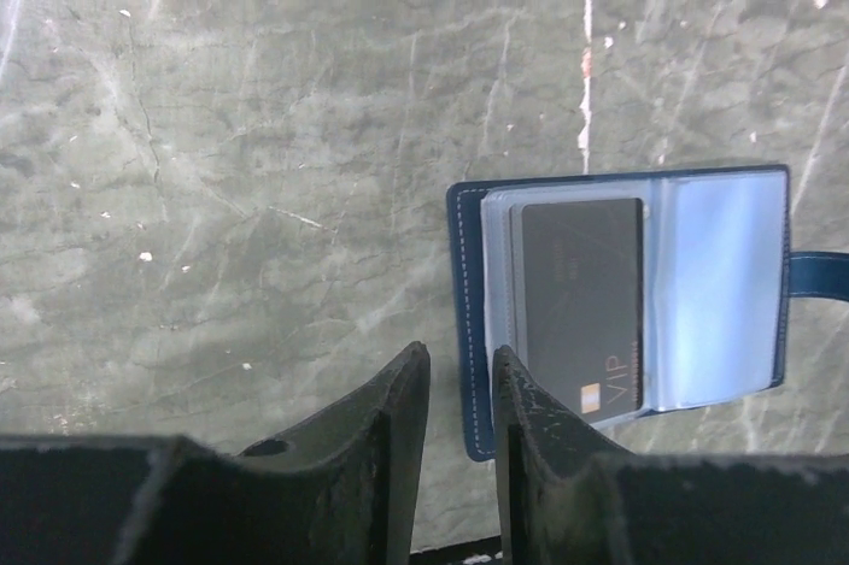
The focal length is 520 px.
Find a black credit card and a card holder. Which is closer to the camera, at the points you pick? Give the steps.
Black credit card: pixel (579, 253), depth ≈ 18.8 cm
Card holder: pixel (832, 276), depth ≈ 22.7 cm
Compare the depths: 18.8 < 22.7
Closer to the camera: black credit card
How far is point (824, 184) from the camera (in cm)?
24.5
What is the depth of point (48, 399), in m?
0.152
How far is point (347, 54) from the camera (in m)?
0.165
